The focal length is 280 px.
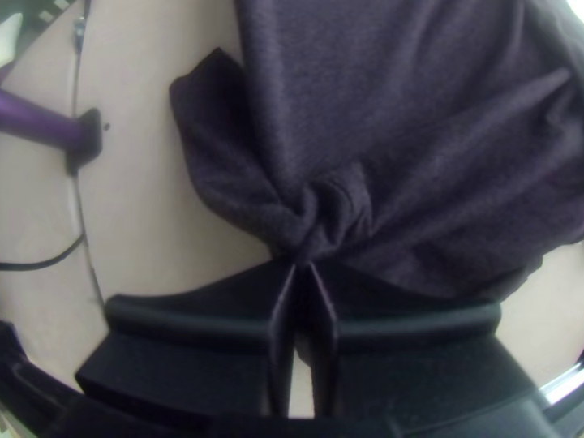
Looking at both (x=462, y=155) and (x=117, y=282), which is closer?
(x=462, y=155)

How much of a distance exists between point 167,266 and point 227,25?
18.3cm

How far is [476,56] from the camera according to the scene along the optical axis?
138 mm

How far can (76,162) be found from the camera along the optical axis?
0.189 metres

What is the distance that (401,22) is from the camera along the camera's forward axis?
14.1 centimetres

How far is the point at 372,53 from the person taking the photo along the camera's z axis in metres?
0.145

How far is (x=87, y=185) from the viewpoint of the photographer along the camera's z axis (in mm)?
192

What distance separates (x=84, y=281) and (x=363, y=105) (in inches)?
10.36

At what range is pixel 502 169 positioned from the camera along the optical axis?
0.450 ft

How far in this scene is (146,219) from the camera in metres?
0.182

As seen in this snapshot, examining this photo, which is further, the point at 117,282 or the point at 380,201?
the point at 117,282

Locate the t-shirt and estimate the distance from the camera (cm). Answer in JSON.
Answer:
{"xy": [417, 146], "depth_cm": 14.3}

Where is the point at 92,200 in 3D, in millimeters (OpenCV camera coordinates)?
(-169, -10, 191)

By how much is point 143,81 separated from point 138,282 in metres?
0.157

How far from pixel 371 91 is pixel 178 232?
0.152 meters

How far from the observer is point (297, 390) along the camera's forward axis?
16.7 cm

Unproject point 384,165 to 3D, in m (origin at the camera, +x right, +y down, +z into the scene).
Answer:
(0.051, -0.029, 0.144)
